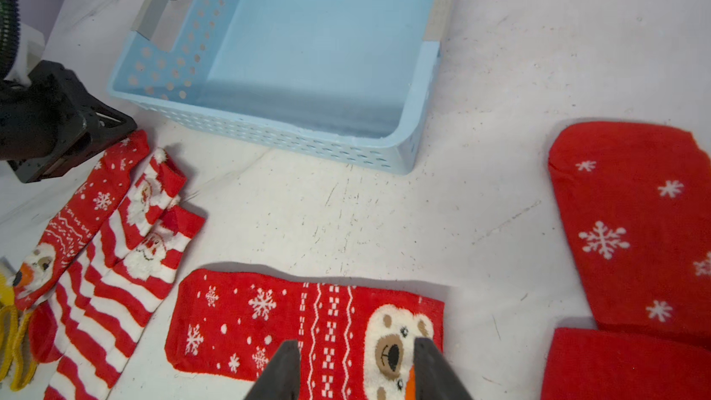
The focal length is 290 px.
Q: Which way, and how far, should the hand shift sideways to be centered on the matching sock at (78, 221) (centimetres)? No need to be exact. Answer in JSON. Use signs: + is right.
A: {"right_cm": -34}
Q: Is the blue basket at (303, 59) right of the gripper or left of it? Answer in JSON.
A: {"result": "left"}
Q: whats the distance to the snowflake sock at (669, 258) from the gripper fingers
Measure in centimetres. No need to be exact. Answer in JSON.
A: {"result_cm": 20}
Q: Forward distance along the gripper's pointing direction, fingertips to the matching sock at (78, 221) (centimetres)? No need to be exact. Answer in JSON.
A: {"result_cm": 24}
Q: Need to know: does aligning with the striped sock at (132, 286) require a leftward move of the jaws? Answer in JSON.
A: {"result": true}
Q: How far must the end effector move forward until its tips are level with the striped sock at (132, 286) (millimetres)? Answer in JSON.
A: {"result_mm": 159}
